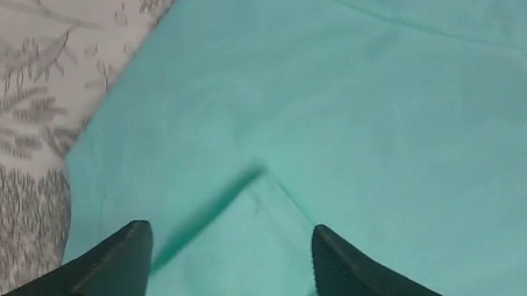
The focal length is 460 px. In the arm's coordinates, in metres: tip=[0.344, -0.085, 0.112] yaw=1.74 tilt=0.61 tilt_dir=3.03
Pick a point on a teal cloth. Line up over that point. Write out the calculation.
Teal cloth: pixel (346, 76)
Going straight down, the gripper lands at: (193, 158)
Gap right in the picture ~ 0.082 m
Gap up in the picture ~ 0.043 m
Picture right, in the arm's axes = (cos(yaw), sin(yaw)) = (cos(1.74), sin(1.74)) = (-0.168, 0.986)
Picture up, in the arm's axes = (-sin(yaw), cos(yaw)) = (-0.986, -0.168)
Move = gap right * picture right + gap up * picture up = 0.082 * (-0.168, 0.986) + 0.043 * (-0.986, -0.168) = (-0.056, 0.074) m
New position = tip + move = (0.344, -0.085) + (-0.056, 0.074) = (0.288, -0.011) m
Length of the move = sqrt((-0.056)**2 + 0.074**2) = 0.093 m
Lined up already (within 0.02 m)? 0.093 >= 0.02, so no
